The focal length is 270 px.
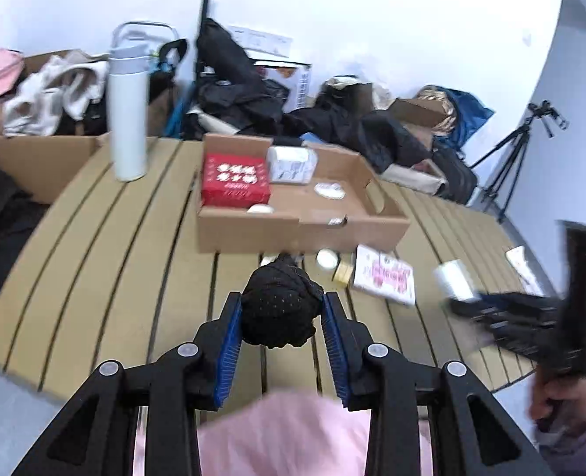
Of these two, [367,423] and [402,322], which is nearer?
[367,423]

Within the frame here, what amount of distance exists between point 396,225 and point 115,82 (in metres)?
0.467

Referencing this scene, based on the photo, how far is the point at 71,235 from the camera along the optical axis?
0.283 metres

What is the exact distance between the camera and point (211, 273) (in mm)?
320

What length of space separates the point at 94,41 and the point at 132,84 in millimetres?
911

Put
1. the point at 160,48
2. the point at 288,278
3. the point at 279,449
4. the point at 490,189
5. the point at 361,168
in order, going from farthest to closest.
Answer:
the point at 490,189 > the point at 160,48 > the point at 361,168 > the point at 279,449 > the point at 288,278

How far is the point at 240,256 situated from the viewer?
1.156 ft

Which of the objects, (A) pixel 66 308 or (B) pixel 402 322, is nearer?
(A) pixel 66 308

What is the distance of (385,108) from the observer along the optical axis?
73.8cm

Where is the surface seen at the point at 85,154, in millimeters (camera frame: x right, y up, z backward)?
(-452, 181, -441)

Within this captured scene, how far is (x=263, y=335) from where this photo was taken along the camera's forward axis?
0.113 meters

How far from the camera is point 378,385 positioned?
66mm

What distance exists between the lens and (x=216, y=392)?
65 mm

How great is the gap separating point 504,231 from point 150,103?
46.59 inches

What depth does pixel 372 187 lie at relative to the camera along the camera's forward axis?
21.07 inches

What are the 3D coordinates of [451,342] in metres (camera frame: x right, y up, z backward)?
(0.243, -0.160, -0.340)

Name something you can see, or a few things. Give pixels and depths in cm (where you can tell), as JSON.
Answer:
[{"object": "black mesh ball", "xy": [280, 311]}, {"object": "open cardboard box", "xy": [306, 232], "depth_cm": 35.2}, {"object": "slatted wooden table", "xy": [109, 232], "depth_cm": 31.0}, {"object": "tall white flask", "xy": [127, 114], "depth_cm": 31.1}, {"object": "red box", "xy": [235, 179], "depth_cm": 41.4}, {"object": "tripod", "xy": [516, 158]}]

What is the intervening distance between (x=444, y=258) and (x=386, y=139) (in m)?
0.329
